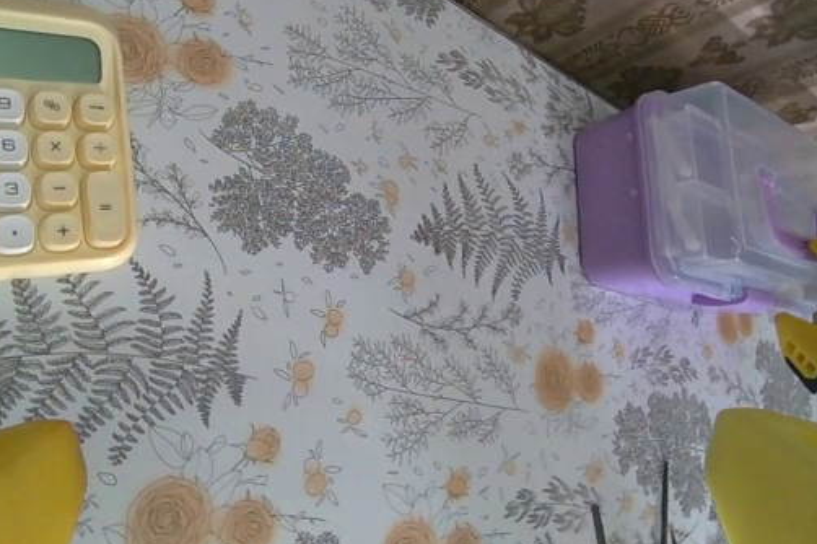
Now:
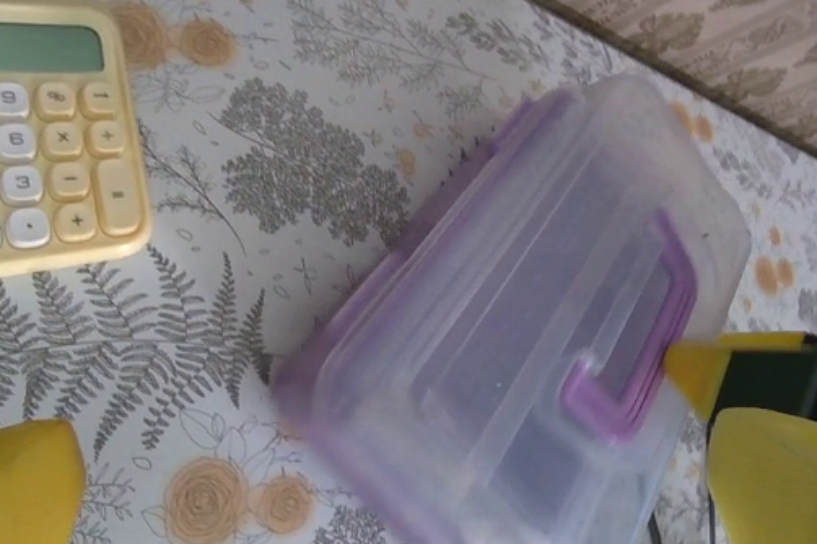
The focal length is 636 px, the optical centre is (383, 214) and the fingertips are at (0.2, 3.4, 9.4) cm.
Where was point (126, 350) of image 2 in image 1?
[100, 363]
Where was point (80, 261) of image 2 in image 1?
[62, 271]
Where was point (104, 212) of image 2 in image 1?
[91, 224]
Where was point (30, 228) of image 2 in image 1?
[14, 235]
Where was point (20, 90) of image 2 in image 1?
[16, 96]
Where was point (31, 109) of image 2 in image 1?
[26, 117]
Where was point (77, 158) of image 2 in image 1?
[67, 168]
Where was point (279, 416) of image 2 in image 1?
[248, 438]
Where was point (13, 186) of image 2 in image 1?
[1, 192]
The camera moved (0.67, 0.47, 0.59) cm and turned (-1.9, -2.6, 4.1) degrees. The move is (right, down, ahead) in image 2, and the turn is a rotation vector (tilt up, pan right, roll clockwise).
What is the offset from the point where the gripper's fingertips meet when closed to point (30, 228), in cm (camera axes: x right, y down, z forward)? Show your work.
Match in image 1: (14, 235)
Lens distortion: small
With the camera's turn undone = (14, 235) rotated by (1.9, 2.6, -4.1) degrees = (54, 238)
Parallax in x = 54 - 30 = 24 px
Pixels from centre = 54 - 383 = -329 px
Depth = (focal length * move right - pixels from centre * move ahead) / parallax = (636 * 0.67 - (-329) * 0.59) / 24 = (426.12 - (-194.11)) / 24 = 620.23 / 24 = 25.8 cm
Right of the camera ~ -14.5 cm
Down from the camera ~ 0.6 cm
From the fingertips = (right, down, depth) - fingertips = (-14.5, 0.6, 25.8) - (0.2, 3.4, 9.4) = (-14.7, -2.8, 16.4) cm
Is that point where the fingertips would close? no
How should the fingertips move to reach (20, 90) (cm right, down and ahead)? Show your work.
Match in image 1: (16, 96)
Lens distortion: small
With the camera's turn undone = (16, 96) rotated by (1.9, 2.6, -4.1) degrees = (43, 102)
Parallax in x = 43 - 20 = 23 px
Pixels from centre = 43 - 383 = -340 px
Depth = (focal length * move right - pixels from centre * move ahead) / parallax = (636 * 0.67 - (-340) * 0.59) / 23 = (426.12 - (-200.6)) / 23 = 626.72 / 23 = 27.2 cm
Right of the camera = (x - centre x) * depth / focal length = (20 - 383) * 27.2 / 636 = -15.5 cm
Down from the camera = (y - centre y) * depth / focal length = (90 - 214) * 27.2 / 636 = -5.3 cm
From the fingertips = (right, down, depth) - fingertips = (-15.5, -5.3, 27.2) - (0.2, 3.4, 9.4) = (-15.7, -8.7, 17.8) cm
Is that point where the fingertips would close? no
